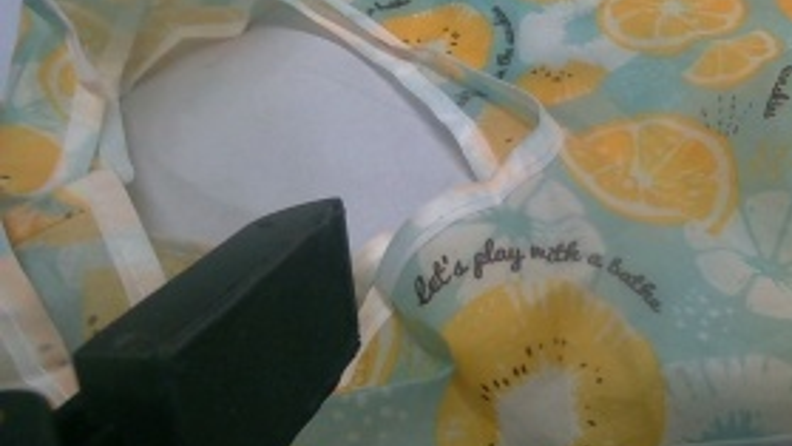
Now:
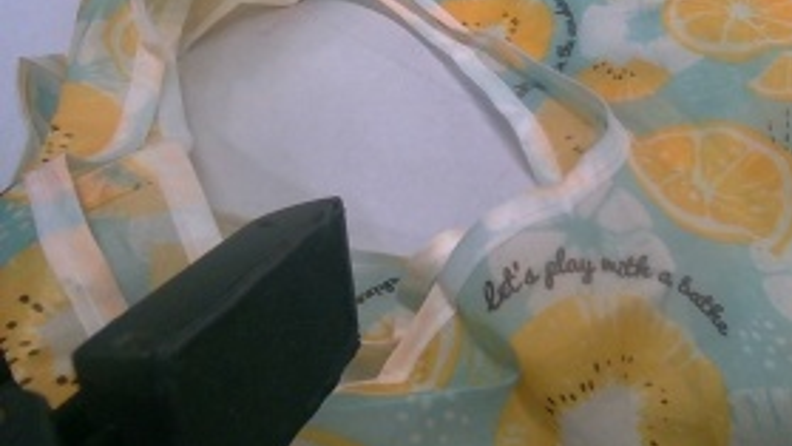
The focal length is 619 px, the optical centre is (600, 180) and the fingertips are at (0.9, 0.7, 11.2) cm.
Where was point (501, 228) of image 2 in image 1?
[429, 224]
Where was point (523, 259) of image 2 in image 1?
[452, 252]
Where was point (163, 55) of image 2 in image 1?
[103, 93]
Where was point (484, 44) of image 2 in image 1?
[425, 58]
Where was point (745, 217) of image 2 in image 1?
[682, 202]
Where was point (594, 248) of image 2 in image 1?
[524, 237]
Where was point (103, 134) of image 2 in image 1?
[42, 173]
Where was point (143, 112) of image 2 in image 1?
[83, 149]
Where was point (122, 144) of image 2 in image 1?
[61, 181]
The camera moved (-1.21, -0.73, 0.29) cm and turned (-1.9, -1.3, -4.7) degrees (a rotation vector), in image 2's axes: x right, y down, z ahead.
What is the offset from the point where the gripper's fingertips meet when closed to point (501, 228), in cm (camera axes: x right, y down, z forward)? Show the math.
In image 1: (429, 224)
Lens distortion: small
With the camera's turn undone = (429, 224) rotated by (1.9, 1.3, 4.7) degrees = (442, 190)
Parallax in x = 442 - 501 = -59 px
Pixels from centre = 442 - 600 = -158 px
Depth = (focal length · move right - pixels from centre · move ahead) / parallax = (619 · (-1.21) - (-158) · 0.29) / (-59) = (-748.99 - (-45.82)) / (-59) = -703.17 / (-59) = 11.9 cm
Right of the camera = (x - centre x) · depth / focal length = (501 - 600) · 11.9 / 619 = -1.9 cm
Down from the camera = (y - centre y) · depth / focal length = (228 - 180) · 11.9 / 619 = 0.9 cm
Offset = (right, down, depth) - fingertips = (-1.9, 0.9, 11.9) - (0.9, 0.7, 11.2) = (-2.8, 0.2, 0.7) cm
Between the fingers? maybe
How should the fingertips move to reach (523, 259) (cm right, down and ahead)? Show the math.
In image 1: (452, 252)
Lens distortion: small
With the camera's turn undone = (452, 252) rotated by (1.9, 1.3, 4.7) degrees = (463, 219)
Parallax in x = 463 - 523 = -60 px
Pixels from centre = 463 - 600 = -137 px
Depth = (focal length · move right - pixels from centre · move ahead) / parallax = (619 · (-1.21) - (-137) · 0.29) / (-60) = (-748.99 - (-39.73)) / (-60) = -709.26 / (-60) = 11.8 cm
Right of the camera = (x - centre x) · depth / focal length = (523 - 600) · 11.8 / 619 = -1.5 cm
Down from the camera = (y - centre y) · depth / focal length = (259 - 180) · 11.8 / 619 = 1.5 cm
Offset = (right, down, depth) - fingertips = (-1.5, 1.5, 11.8) - (0.9, 0.7, 11.2) = (-2.4, 0.8, 0.6) cm
Between the fingers? maybe
